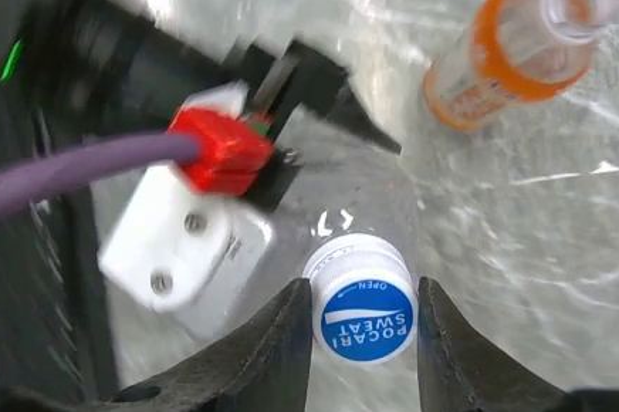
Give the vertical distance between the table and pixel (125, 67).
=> 0.244 m
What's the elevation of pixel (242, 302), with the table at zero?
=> 0.295 m
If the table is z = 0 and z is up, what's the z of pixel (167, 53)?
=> 0.235 m
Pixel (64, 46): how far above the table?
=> 0.252 m
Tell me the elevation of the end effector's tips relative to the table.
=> 0.305 m
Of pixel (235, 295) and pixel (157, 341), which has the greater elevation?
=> Pixel (235, 295)
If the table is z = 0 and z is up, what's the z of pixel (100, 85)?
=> 0.247 m
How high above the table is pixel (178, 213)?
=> 0.297 m
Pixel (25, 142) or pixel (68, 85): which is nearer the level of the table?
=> Pixel (25, 142)
